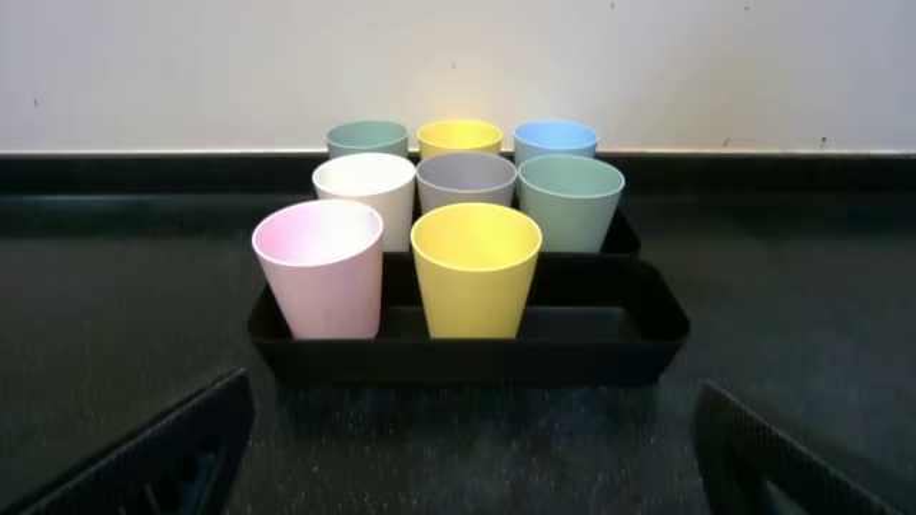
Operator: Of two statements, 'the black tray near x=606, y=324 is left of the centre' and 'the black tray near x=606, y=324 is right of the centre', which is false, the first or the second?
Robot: The first
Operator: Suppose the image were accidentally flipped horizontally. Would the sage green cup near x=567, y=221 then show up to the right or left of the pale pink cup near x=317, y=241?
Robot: Left
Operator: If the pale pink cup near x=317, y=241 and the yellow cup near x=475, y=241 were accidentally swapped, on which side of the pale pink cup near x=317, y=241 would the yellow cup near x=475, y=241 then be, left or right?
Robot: Left
